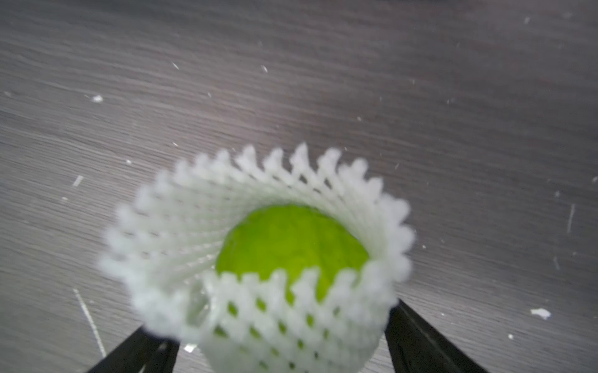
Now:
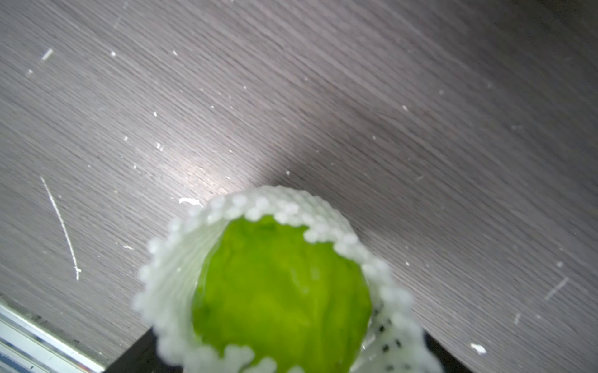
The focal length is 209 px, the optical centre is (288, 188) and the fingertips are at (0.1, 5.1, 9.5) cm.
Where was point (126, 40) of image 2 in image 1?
[137, 148]
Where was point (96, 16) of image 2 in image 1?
[112, 140]
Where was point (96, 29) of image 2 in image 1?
[114, 149]
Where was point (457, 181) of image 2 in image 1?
[428, 157]
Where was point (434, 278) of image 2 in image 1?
[454, 251]
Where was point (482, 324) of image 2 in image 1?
[527, 283]
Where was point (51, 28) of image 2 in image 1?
[80, 160]
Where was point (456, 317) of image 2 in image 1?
[498, 285]
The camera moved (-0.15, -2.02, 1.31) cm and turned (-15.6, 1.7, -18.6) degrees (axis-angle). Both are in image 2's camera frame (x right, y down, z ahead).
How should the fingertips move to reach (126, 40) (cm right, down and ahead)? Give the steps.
In image 1: (137, 148)
Lens distortion: small
With the camera's turn undone = (137, 148) rotated by (15.6, -1.7, 18.6) degrees = (140, 26)
Shift in x = 140 - 126 = 14 px
Pixels from centre = 140 - 288 = -148 px
Depth = (focal length * move right - pixels from centre * move ahead) / shift = (209 * (-0.15) - (-148) * 1.31) / 14 = (-31.35 - (-193.88)) / 14 = 162.53 / 14 = 11.6 cm
Right of the camera ≈ -9.0 cm
Down from the camera ≈ -7.7 cm
From the fingertips = (right, down, depth) - fingertips = (-9.0, -7.7, 11.6) - (0.1, 5.1, 9.5) = (-9.1, -12.8, 2.1) cm
Between the fingers? no
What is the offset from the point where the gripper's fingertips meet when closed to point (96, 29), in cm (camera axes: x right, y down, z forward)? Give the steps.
In image 1: (114, 149)
Lens distortion: small
With the camera's turn undone = (114, 149) rotated by (15.6, -1.7, 18.6) degrees = (113, 17)
Shift in x = 113 - 96 = 17 px
Pixels from centre = 113 - 288 = -175 px
Depth = (focal length * move right - pixels from centre * move ahead) / shift = (209 * (-0.15) - (-175) * 1.31) / 17 = (-31.35 - (-229.25)) / 17 = 197.9 / 17 = 11.6 cm
Right of the camera ≈ -10.6 cm
Down from the camera ≈ -8.2 cm
From the fingertips = (right, down, depth) - fingertips = (-10.6, -8.2, 11.6) - (0.1, 5.1, 9.5) = (-10.7, -13.3, 2.1) cm
Between the fingers? no
